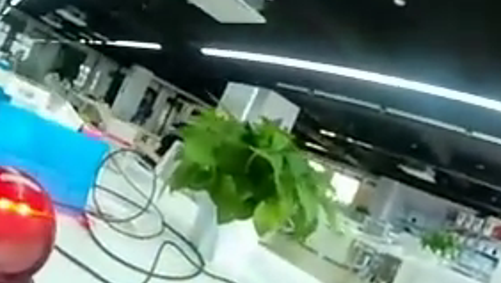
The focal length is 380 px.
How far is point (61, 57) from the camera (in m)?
5.089
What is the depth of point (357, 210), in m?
5.279
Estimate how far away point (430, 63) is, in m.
3.627
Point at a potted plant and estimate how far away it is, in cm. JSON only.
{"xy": [247, 168], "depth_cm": 69.0}
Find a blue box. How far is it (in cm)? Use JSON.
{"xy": [63, 159], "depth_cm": 52.2}
